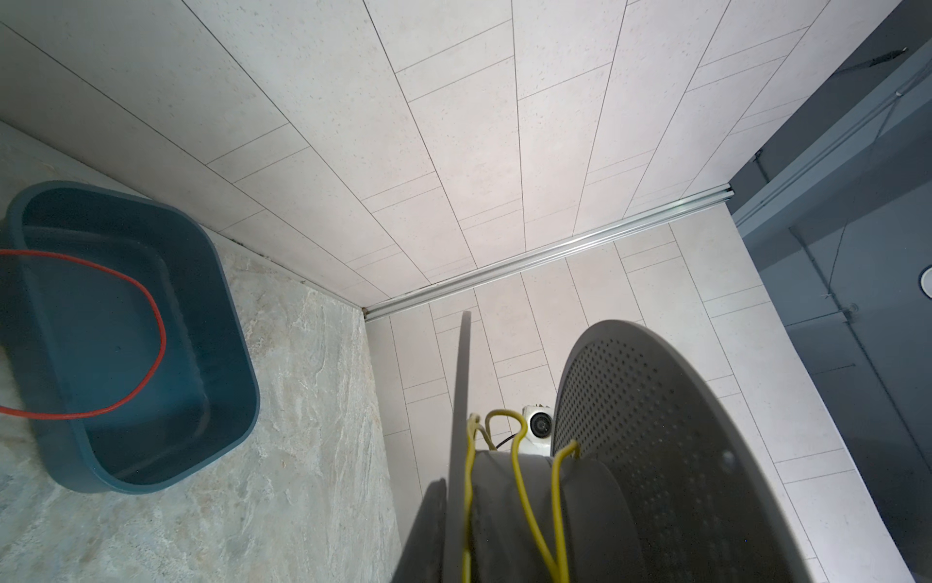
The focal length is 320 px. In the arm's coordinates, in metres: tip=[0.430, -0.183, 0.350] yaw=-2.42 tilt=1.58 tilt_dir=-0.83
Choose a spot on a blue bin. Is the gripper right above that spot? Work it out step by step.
Blue bin: at (79, 331)
Going straight down, the gripper lands at: (447, 499)
Error right in the image ≈ -0.070 m
Error up in the image ≈ 0.195 m
Image right, in the arm's axes = (cos(yaw), sin(yaw)) = (cos(-2.42), sin(-2.42)) = (-0.751, -0.661)
Image up, in the arm's axes = (-sin(yaw), cos(yaw)) = (0.661, -0.751)
Move = error right × image right + error up × image up = -0.070 × (-0.751, -0.661) + 0.195 × (0.661, -0.751) = (0.181, -0.100) m
Target = tip + move = (0.430, -0.183) + (0.181, -0.100) = (0.611, -0.283) m
Distance to move = √(0.181² + (-0.100)²) = 0.207 m
Lined up (within 0.02 m)? 0.207 ≥ 0.02, so no
